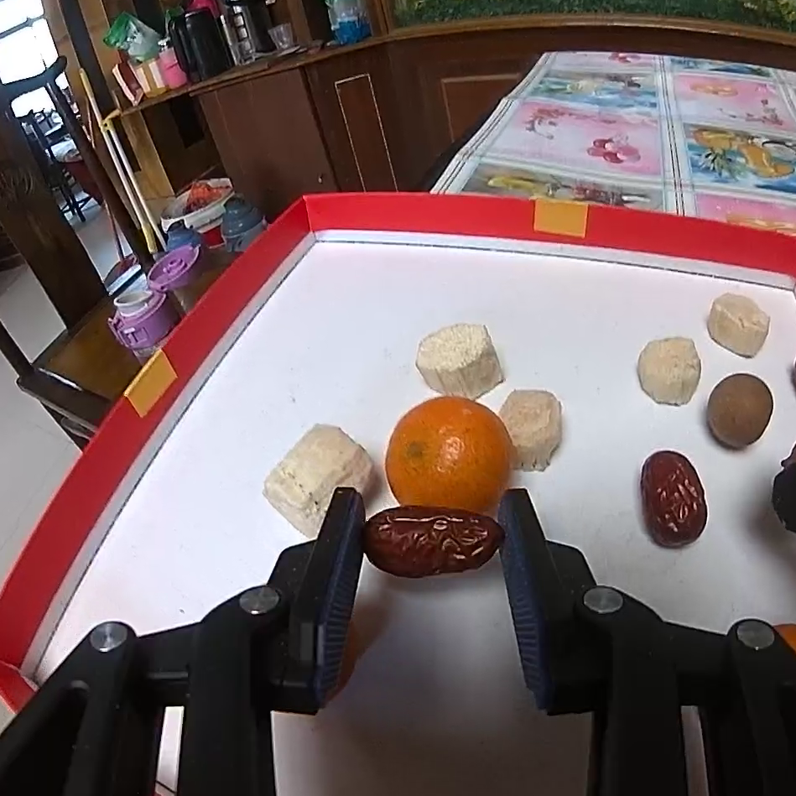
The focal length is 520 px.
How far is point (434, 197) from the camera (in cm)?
23.2
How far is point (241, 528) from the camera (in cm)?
14.9
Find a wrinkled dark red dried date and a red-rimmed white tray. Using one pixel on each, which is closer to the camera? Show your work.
Wrinkled dark red dried date: pixel (410, 541), depth ≈ 10.3 cm
Red-rimmed white tray: pixel (158, 526), depth ≈ 15.1 cm
Compare the depths: 10.3 < 15.1
Answer: wrinkled dark red dried date
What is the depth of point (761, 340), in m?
0.168
